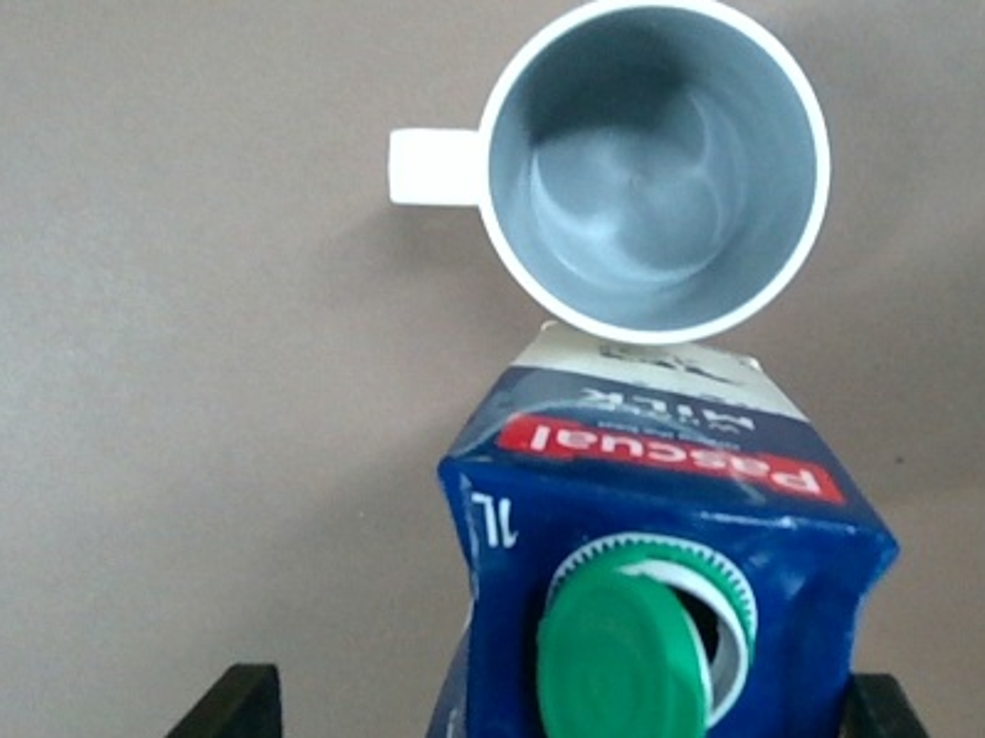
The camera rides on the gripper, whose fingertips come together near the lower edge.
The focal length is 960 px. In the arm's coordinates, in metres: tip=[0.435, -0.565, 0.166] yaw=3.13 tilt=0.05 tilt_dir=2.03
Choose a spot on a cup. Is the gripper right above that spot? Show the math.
Cup: pixel (643, 169)
Where the gripper would land: (564, 725)
Error right in the picture ~ 0.022 m
Error up in the picture ~ 0.105 m
Picture right, in the arm's axes = (cos(yaw), sin(yaw)) = (cos(3.13), sin(3.13)) = (-1.000, 0.012)
Picture up, in the arm's axes = (-sin(yaw), cos(yaw)) = (-0.012, -1.000)
Move = error right * picture right + error up * picture up = 0.022 * (-1.000, 0.012) + 0.105 * (-0.012, -1.000) = (-0.023, -0.105) m
Target = tip + move = (0.435, -0.565) + (-0.023, -0.105) = (0.412, -0.670) m
Distance to move = sqrt((-0.023)**2 + (-0.105)**2) = 0.107 m
Lined up (within 0.02 m)? 0.107 >= 0.02, so no
